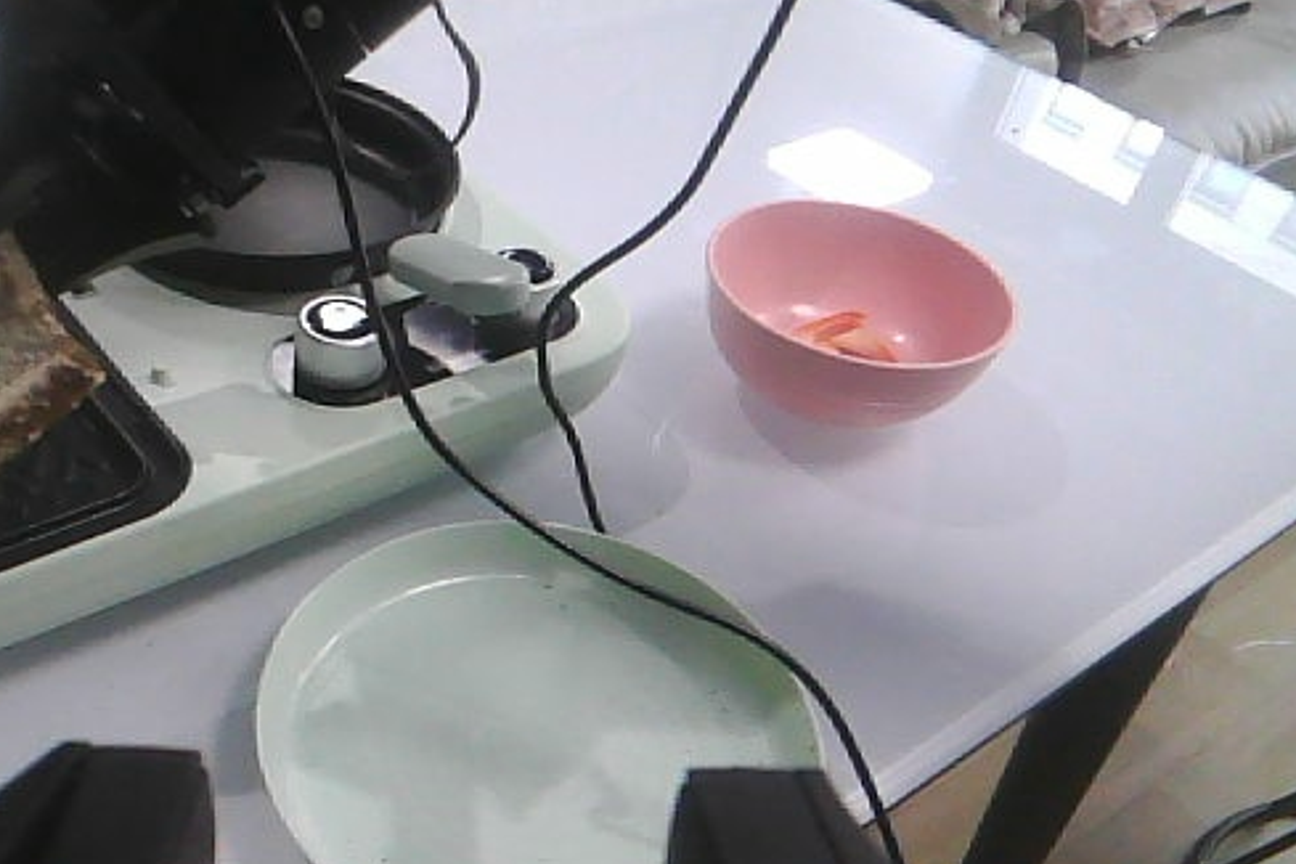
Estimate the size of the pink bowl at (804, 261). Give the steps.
Physical size: about 13.2 cm
Opposite edges: (707, 296), (1007, 334)
Size in the image = sqrt((1007 - 707)^2 + (334 - 296)^2) = 302 px
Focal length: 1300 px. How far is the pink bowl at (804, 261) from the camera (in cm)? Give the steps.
Depth = focal length * physical size / size in the image = 1300 * 13.2 / 302 = 56.8 cm
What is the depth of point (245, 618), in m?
0.47
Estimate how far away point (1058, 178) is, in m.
0.79
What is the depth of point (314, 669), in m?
0.45
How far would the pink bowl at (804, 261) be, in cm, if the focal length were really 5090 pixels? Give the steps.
Depth = focal length * physical size / size in the image = 5090 * 13.2 / 302 = 222.5 cm
